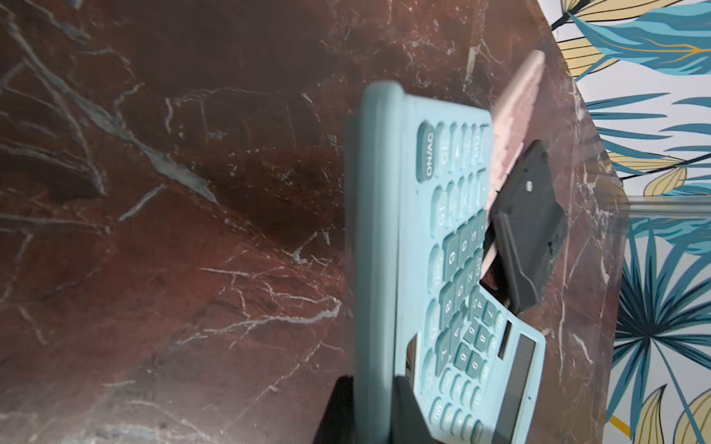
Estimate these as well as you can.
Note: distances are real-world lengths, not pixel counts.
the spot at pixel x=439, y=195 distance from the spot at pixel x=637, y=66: 551 mm
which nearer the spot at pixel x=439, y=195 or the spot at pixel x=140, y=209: the spot at pixel x=439, y=195
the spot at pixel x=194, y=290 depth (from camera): 161 mm
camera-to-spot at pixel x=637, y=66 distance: 447 mm
